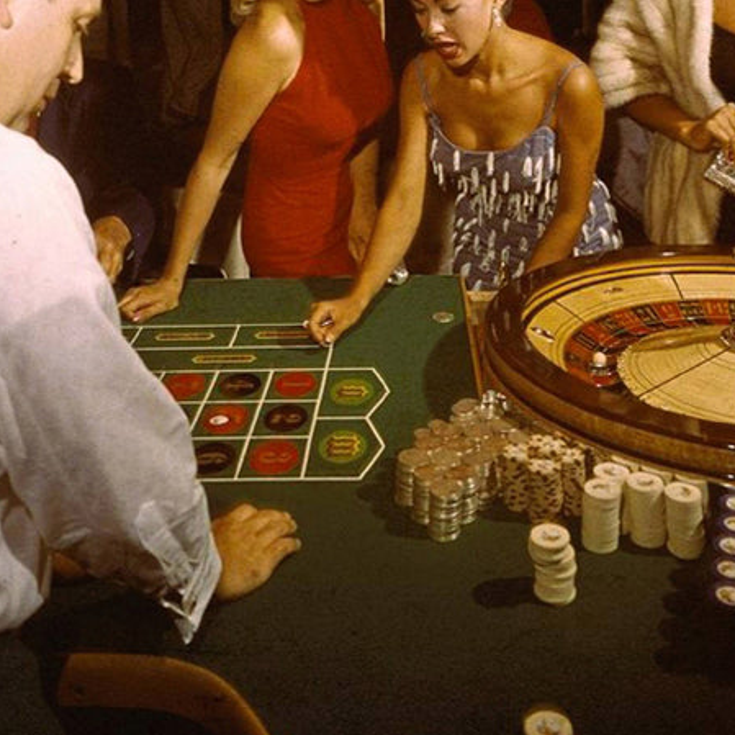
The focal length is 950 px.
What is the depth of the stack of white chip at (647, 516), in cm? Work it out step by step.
Endpoints: (645, 471), (645, 550)
Physical span ≈ 9.5 cm
Span in pixels = 550 − 471 = 79 px
Depth = focal length × physical span ÷ span in pixels = 950 × 9.5 ÷ 79 = 114.2 cm
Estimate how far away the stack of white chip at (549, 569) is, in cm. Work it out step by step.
Endpoints: (547, 522), (559, 606)
Physical span ≈ 9.6 cm
Span in pixels = √((559 − 547)² + (606 − 522)²) = 85 px
Depth = focal length × physical span ÷ span in pixels = 950 × 9.6 ÷ 85 = 107.3 cm
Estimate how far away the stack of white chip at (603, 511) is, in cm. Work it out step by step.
Endpoints: (604, 471), (598, 555)
Physical span ≈ 10.2 cm
Span in pixels = √((604 − 598)² + (555 − 471)²) = 84 px
Depth = focal length × physical span ÷ span in pixels = 950 × 10.2 ÷ 84 = 115.4 cm
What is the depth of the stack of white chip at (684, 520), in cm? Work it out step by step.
Endpoints: (683, 480), (687, 560)
Physical span ≈ 9.6 cm
Span in pixels = √((687 − 683)² + (560 − 480)²) = 80 px
Depth = focal length × physical span ÷ span in pixels = 950 × 9.6 ÷ 80 = 114.0 cm
